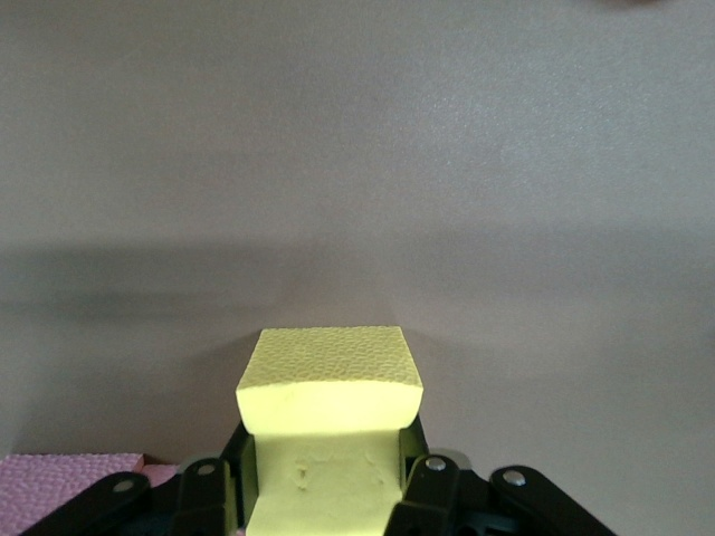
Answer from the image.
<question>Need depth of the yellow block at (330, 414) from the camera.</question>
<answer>I'd say 13.1 cm.</answer>
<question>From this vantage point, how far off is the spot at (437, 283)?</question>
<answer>It's about 18.6 cm away.</answer>
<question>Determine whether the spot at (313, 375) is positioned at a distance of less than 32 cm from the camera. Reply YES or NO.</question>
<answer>YES</answer>
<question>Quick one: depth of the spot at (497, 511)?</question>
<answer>Maybe 10.3 cm.</answer>
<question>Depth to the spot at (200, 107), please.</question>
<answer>It's about 17.2 cm away.</answer>
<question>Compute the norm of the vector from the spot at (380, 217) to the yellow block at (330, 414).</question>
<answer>Somewhere around 8.5 cm.</answer>
